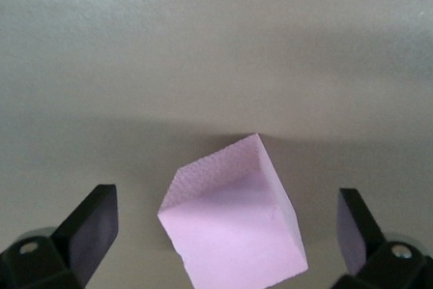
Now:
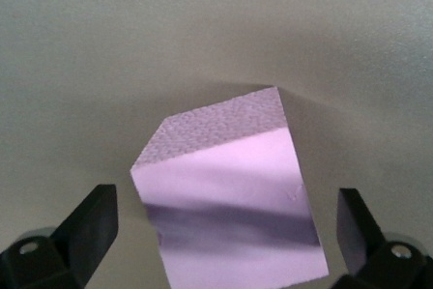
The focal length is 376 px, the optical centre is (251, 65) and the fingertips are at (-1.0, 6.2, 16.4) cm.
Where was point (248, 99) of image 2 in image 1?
[237, 146]
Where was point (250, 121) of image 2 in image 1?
[237, 166]
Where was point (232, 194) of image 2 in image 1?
[229, 221]
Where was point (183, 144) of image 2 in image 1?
[191, 190]
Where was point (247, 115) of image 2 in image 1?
[235, 161]
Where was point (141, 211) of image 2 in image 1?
[170, 244]
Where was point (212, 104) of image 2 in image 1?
[211, 154]
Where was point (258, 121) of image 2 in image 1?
[242, 166]
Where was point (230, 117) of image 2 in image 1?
[224, 164]
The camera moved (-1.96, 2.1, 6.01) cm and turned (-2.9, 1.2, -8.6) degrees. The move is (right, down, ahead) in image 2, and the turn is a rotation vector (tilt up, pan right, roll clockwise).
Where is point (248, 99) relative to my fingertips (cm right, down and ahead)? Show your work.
Same point in image 1: (237, 146)
Lens distortion: small
Corrected for the turn = (237, 146) rotated by (2.9, -1.2, 8.6) degrees = (219, 123)
Shift in x = 219 - 248 = -29 px
Pixels from centre = 219 - 251 = -32 px
Depth = (focal length * move right - pixels from centre * move ahead) / shift = (376 * (-1.96) - (-32) * 6.01) / (-29) = (-736.96 - (-192.32)) / (-29) = -544.64 / (-29) = 18.8 cm
Right of the camera = (x - centre x) * depth / focal length = (248 - 251) * 18.8 / 376 = -0.2 cm
Down from the camera = (y - centre y) * depth / focal length = (99 - 65) * 18.8 / 376 = 1.7 cm
Offset = (right, down, depth) - fingertips = (-0.2, 1.7, 18.8) - (-1.0, 6.2, 16.4) = (0.8, -4.5, 2.4) cm
Between the fingers? no
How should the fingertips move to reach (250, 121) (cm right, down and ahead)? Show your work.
Same point in image 1: (237, 166)
Lens distortion: small
Corrected for the turn = (237, 166) rotated by (2.9, -1.2, 8.6) degrees = (216, 142)
Shift in x = 216 - 250 = -34 px
Pixels from centre = 216 - 251 = -35 px
Depth = (focal length * move right - pixels from centre * move ahead) / shift = (376 * (-1.96) - (-35) * 6.01) / (-34) = (-736.96 - (-210.35)) / (-34) = -526.61 / (-34) = 15.5 cm
Right of the camera = (x - centre x) * depth / focal length = (250 - 251) * 15.5 / 376 = 0.0 cm
Down from the camera = (y - centre y) * depth / focal length = (121 - 65) * 15.5 / 376 = 2.3 cm
Offset = (right, down, depth) - fingertips = (0.0, 2.3, 15.5) - (-1.0, 6.2, 16.4) = (1.0, -3.9, -0.9) cm
Between the fingers? no
